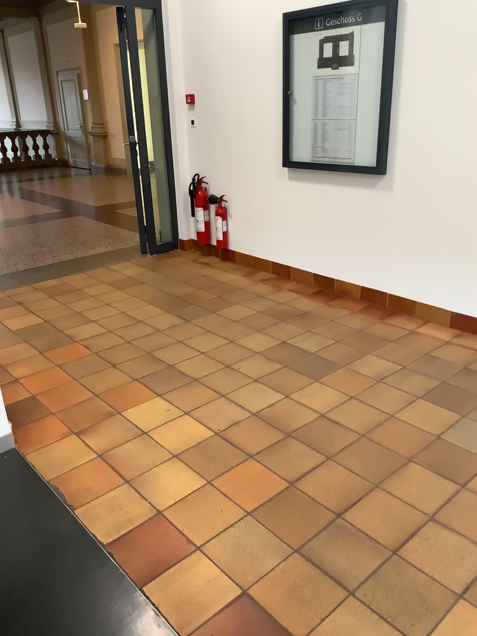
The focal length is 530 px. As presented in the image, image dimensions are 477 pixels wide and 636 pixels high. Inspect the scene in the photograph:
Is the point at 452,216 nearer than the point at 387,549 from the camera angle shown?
No

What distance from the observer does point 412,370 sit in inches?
123

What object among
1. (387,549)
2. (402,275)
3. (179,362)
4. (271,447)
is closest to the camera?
(387,549)

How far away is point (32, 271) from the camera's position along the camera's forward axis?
498 centimetres

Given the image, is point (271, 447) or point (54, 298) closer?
point (271, 447)

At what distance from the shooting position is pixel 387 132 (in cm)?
365

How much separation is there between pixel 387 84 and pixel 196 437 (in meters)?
2.65

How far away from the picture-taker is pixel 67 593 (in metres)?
1.75

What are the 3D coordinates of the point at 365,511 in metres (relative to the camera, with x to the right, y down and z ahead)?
(0.50, 0.78, 2.06)

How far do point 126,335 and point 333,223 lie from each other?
6.10 ft

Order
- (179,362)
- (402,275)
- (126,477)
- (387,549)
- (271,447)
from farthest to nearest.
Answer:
(402,275)
(179,362)
(271,447)
(126,477)
(387,549)

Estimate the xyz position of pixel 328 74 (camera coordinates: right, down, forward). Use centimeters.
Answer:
(66, -173, 387)

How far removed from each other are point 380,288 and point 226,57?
7.92ft

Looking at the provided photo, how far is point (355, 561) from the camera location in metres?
1.84

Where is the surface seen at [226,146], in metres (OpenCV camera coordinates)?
(-0.11, -1.53, 4.93)

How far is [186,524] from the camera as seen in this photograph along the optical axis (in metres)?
2.02

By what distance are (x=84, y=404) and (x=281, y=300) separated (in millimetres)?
1918

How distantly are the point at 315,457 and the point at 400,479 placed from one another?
373 millimetres

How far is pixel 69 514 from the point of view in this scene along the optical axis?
2088mm

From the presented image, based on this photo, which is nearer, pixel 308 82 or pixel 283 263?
pixel 308 82

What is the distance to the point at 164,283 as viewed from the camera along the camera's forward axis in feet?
15.3

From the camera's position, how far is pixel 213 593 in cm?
174

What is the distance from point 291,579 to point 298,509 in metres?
0.33
